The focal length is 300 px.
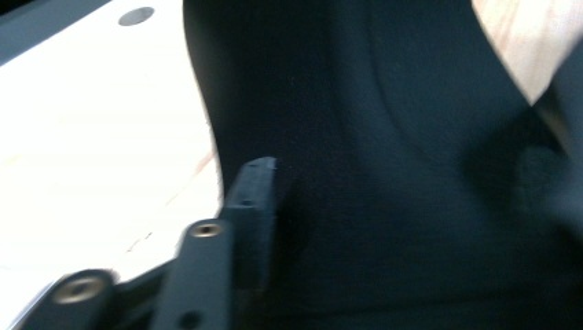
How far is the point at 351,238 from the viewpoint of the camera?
10.0cm

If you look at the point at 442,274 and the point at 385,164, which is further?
the point at 385,164

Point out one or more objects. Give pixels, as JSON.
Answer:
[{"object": "dark sheet", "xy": [358, 138]}]

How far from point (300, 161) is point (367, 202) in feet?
0.133

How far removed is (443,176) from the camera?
0.131 meters

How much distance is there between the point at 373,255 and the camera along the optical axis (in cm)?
9.3

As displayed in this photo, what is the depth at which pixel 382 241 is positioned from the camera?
96 mm

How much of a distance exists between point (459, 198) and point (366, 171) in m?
0.038

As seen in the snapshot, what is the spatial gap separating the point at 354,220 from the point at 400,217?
1.6cm

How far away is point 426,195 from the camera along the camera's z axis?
0.117m

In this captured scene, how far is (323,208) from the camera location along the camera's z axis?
116 mm

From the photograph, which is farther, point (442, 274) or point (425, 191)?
point (425, 191)

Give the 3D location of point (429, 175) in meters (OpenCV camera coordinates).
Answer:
(0.061, 0.004, 0.132)

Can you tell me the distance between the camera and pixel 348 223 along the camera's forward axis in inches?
4.22

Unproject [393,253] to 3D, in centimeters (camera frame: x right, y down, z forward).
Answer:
(3.2, 2.7, 9.2)

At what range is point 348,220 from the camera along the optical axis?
10.9 cm
